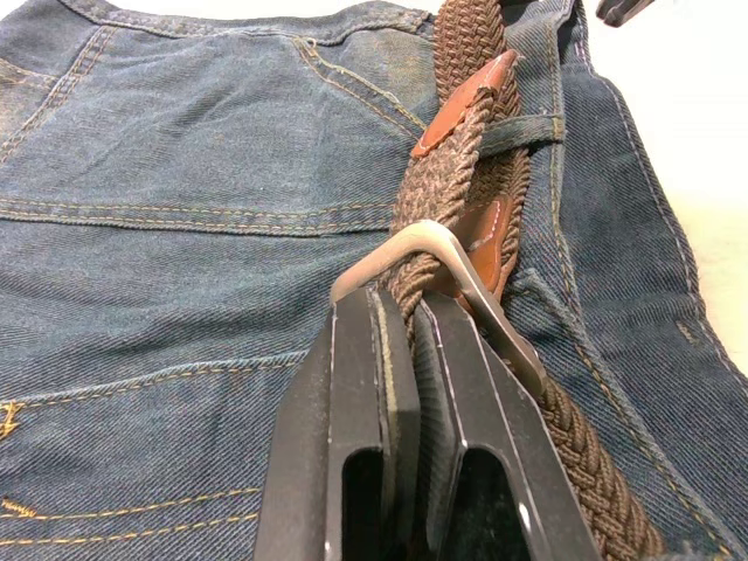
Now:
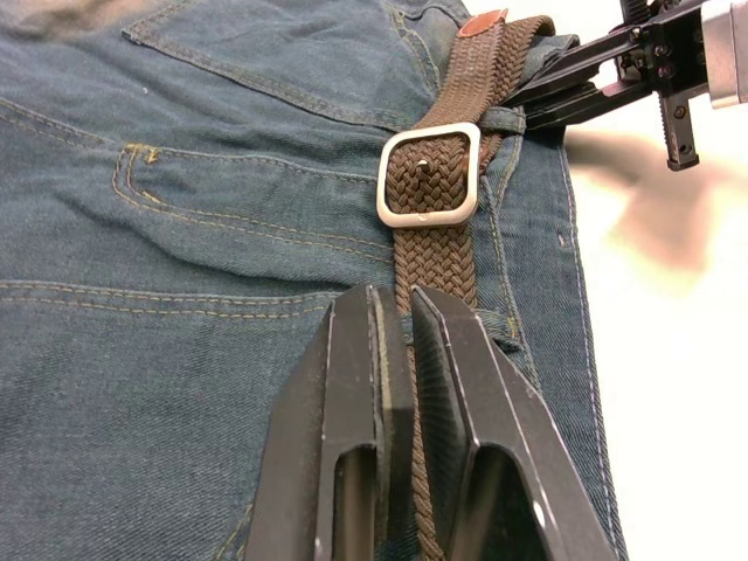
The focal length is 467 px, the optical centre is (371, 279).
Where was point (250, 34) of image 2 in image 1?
[124, 145]
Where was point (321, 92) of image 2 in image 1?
[242, 197]
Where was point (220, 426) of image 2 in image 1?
out of view
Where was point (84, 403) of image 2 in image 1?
out of view
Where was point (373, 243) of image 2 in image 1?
hidden
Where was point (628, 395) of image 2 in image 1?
out of view
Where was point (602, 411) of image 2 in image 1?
out of view
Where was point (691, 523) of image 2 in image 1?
out of view
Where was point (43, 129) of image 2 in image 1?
out of view
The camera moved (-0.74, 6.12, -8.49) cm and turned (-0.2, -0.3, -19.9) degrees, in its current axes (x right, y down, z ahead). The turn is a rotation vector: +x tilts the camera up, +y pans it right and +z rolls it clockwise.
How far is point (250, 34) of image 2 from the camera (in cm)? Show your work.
Same point in image 1: (124, 145)
Lens distortion: small
Without the rotation = (124, 145) rotated by (0.2, 0.3, 19.9) degrees = (187, 68)
Parallax in x = 187 − 250 = -63 px
Pixels from centre = 187 − 371 = -184 px
Depth = (focal length × move right − pixels from centre × move ahead) ÷ parallax = (467 × (-0.74) − (-184) × (-8.49)) ÷ (-63) = (-345.58 − 1562.16) ÷ (-63) = -1907.74 ÷ (-63) = 30.3 cm
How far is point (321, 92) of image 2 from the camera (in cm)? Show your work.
Same point in image 1: (242, 197)
Lens distortion: small
Without the rotation = (242, 197) rotated by (0.2, 0.3, 19.9) degrees = (280, 157)
Parallax in y = 157 − 92 = 65 px
Pixels from centre = 157 − 279 = -122 px
Depth = (focal length × move down − pixels from centre × move ahead) ÷ parallax = (467 × 6.12 − (-122) × (-8.49)) ÷ 65 = (2858.04 − 1035.78) ÷ 65 = 1822.26 ÷ 65 = 28.0 cm
